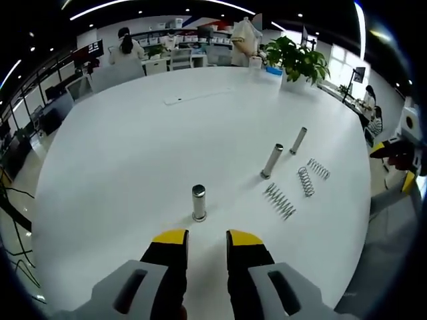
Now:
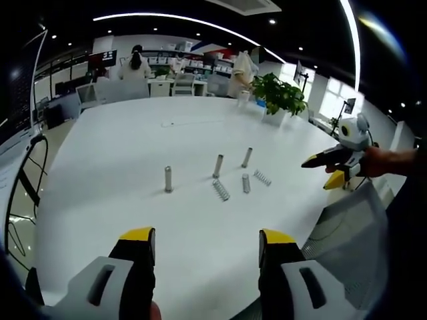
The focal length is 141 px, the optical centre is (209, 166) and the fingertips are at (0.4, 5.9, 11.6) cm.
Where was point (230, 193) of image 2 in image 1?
[291, 202]
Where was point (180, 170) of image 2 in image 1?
[210, 170]
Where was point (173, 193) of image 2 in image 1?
[208, 220]
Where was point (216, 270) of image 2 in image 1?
out of view
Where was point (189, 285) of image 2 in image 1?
out of view
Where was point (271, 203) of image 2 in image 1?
[337, 205]
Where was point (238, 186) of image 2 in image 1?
[296, 187]
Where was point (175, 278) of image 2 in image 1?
out of view
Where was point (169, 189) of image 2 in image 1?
[201, 215]
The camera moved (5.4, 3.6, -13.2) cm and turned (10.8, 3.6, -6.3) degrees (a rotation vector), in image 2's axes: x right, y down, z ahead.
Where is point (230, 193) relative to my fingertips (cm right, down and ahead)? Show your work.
Match in image 1: (291, 202)
Lens distortion: too large to triangulate
Estimated depth ≈ 29.7 cm
Right of the camera ≈ 4.4 cm
Down from the camera ≈ 6.0 cm
Offset = (right, down, depth) - fingertips = (4.4, 6.0, 29.7) - (0.4, 5.9, 11.6) = (4.0, 0.1, 18.1) cm
Between the fingers? no
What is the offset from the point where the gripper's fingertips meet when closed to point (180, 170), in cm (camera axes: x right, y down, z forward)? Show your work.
Match in image 1: (210, 170)
Lens distortion: small
Corrected for the turn = (210, 170) rotated by (-10.8, -3.6, 6.3) degrees = (199, 197)
Parallax in y = 197 - 170 = 27 px
Pixels from centre = 197 - 166 = 31 px
Depth = (focal length * move down - pixels from centre * move ahead) / parallax = (141 * 3.6 - 31 * (-13.2)) / 27 = (507.6 - (-409.2)) / 27 = 916.8 / 27 = 34.0 cm
Right of the camera ≈ -7.2 cm
Down from the camera ≈ 1.0 cm
Offset = (right, down, depth) - fingertips = (-7.2, 1.0, 34.0) - (0.4, 5.9, 11.6) = (-7.6, -4.9, 22.4) cm
Between the fingers? no
